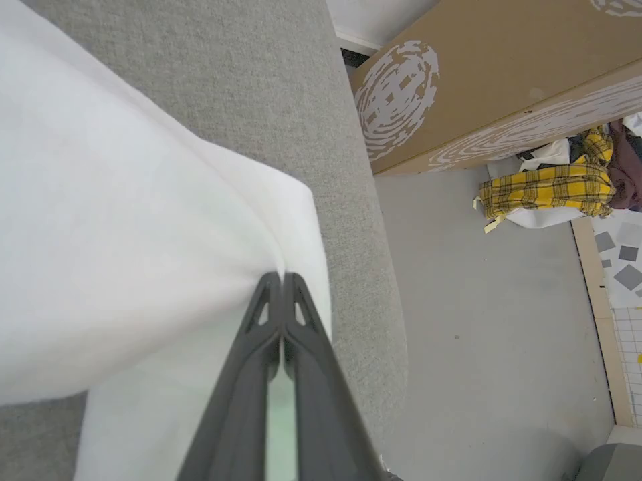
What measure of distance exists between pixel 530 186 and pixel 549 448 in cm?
79.0

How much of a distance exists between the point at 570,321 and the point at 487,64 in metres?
1.167

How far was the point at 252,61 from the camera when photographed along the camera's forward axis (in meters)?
0.154

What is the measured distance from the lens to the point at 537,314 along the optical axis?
1175mm

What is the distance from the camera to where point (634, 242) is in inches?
55.53

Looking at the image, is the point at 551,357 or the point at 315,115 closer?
the point at 315,115

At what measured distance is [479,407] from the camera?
873 millimetres

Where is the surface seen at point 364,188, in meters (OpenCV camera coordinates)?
(0.024, -0.030, 0.196)

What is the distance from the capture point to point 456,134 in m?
0.601

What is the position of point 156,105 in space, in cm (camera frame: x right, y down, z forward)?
(-6.0, -5.0, 11.5)

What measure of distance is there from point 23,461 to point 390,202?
78.3 cm

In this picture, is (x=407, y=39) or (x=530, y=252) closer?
(x=407, y=39)

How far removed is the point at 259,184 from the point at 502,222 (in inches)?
47.12

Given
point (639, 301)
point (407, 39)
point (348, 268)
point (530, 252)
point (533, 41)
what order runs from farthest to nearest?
point (639, 301) → point (530, 252) → point (407, 39) → point (533, 41) → point (348, 268)

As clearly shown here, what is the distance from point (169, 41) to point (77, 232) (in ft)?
0.276

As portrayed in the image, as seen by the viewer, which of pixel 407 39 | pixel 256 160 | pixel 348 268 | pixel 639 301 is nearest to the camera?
pixel 256 160

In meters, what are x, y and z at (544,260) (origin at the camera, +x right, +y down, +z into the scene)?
(0.806, 0.072, 1.285)

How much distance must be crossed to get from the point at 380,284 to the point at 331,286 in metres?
0.038

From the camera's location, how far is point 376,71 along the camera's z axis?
0.694 metres

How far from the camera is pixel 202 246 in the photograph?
0.370ft

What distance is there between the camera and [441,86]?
1.991 ft

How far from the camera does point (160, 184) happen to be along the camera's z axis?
0.355 feet

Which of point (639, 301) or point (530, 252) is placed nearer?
point (530, 252)
